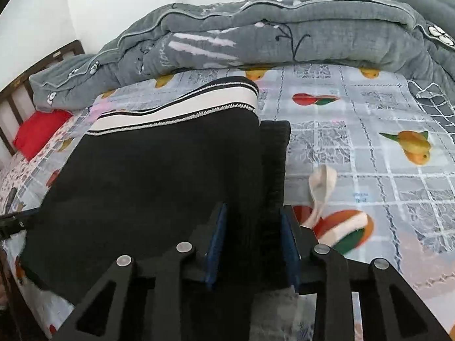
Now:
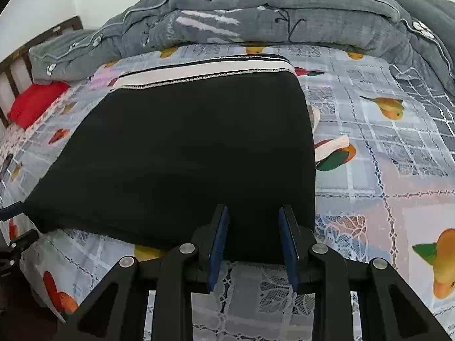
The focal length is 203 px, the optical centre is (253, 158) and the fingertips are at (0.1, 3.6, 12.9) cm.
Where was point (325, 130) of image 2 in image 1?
[338, 195]
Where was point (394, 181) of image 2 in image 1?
[416, 266]
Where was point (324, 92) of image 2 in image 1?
[337, 130]
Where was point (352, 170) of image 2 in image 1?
[366, 254]
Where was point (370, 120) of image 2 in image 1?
[393, 168]
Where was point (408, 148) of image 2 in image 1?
[436, 205]
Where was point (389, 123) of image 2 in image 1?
[414, 170]
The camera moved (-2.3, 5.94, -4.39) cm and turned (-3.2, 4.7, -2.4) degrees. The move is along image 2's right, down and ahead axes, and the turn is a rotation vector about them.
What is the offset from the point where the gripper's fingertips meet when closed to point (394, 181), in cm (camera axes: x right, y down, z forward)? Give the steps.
Same point in image 1: (416, 266)
Lens distortion: too large to triangulate
Estimated depth ≈ 16.1 cm
Right of the camera ≈ 13.7 cm
Down from the camera ≈ 2.2 cm
From the fingertips = (right, down, depth) − fingertips = (13.7, 2.2, 16.1) − (0.1, 3.6, 12.9) = (13.6, -1.4, 3.2) cm
Would closing now pinch that exact spot? no
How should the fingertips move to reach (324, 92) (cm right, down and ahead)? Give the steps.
Same point in image 1: (337, 130)
Lens distortion: too large to triangulate
Estimated depth ≈ 29.9 cm
Right of the camera ≈ 11.5 cm
Down from the camera ≈ -10.7 cm
From the fingertips = (right, down, depth) − fingertips = (11.5, -10.7, 29.9) − (0.1, 3.6, 12.9) = (11.4, -14.3, 17.0) cm
Would closing now pinch that exact spot? no
